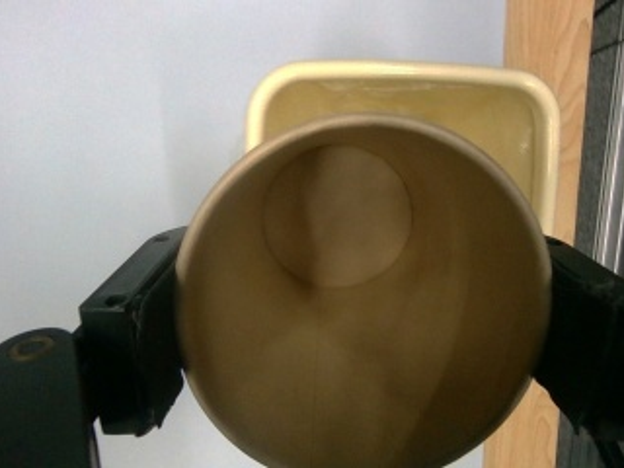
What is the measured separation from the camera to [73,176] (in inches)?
12.62

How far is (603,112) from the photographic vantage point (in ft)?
3.613

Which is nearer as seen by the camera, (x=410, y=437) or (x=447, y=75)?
(x=410, y=437)

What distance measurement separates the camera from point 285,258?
16.3cm

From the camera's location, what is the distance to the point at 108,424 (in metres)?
0.072

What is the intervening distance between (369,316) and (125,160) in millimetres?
256

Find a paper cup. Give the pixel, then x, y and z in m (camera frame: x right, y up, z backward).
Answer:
(361,293), at (0.019, -0.023, -0.162)

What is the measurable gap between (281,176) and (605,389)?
10.8 cm

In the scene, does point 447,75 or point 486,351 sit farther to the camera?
point 447,75

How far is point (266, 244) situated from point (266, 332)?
47 millimetres

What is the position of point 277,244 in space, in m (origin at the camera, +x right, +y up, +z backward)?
(-0.013, -0.004, -0.161)

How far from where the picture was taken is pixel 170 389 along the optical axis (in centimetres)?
7.9

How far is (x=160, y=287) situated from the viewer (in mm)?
75

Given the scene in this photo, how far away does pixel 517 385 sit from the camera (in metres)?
0.083

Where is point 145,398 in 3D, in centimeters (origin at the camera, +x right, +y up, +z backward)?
(-2.8, -2.8, -7.1)

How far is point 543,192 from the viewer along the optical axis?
223 mm

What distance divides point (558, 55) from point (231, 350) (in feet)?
1.382

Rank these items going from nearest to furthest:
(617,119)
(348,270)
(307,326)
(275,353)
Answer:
(275,353), (307,326), (348,270), (617,119)
